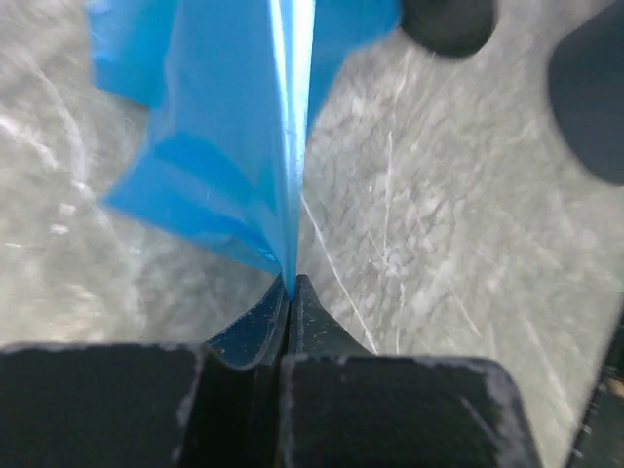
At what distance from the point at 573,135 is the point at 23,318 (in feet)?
1.371

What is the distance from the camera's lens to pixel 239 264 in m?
0.216

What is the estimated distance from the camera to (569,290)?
0.318 metres

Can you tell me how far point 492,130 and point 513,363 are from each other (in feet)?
0.604

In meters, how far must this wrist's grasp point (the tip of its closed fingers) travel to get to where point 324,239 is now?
0.091

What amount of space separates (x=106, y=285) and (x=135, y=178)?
56 millimetres

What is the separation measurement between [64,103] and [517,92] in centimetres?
34.1

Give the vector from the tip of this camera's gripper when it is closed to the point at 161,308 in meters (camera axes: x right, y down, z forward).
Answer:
(-0.071, 0.020, 0.047)

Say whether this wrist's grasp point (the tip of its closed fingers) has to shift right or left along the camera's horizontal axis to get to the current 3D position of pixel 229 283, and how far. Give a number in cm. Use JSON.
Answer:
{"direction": "left", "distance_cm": 3.9}

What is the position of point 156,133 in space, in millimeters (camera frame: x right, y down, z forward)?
(-80, -53, 196)

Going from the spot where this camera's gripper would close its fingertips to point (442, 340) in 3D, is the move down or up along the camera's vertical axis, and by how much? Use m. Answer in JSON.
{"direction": "down", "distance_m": 0.054}

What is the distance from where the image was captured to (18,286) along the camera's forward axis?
0.574ft

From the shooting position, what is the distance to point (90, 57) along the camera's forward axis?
202mm

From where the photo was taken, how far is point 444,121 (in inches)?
11.50

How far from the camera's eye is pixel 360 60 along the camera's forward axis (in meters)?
0.270

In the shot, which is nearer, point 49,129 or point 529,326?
point 49,129

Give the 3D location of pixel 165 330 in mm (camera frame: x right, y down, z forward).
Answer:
(-75, 48, 196)

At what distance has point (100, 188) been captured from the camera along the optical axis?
0.194m

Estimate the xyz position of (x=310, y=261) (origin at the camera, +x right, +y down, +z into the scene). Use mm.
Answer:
(0, 15, 232)

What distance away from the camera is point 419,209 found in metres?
0.270

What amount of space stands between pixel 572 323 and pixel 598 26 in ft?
0.812

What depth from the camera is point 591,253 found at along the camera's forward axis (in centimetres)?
33.6

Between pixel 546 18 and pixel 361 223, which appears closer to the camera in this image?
pixel 361 223

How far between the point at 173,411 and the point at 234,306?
184 mm

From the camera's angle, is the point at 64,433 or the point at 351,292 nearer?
the point at 64,433

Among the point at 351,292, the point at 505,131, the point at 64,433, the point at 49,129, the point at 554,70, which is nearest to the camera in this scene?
the point at 64,433

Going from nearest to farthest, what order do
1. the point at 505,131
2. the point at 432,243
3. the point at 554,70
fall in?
the point at 432,243, the point at 505,131, the point at 554,70
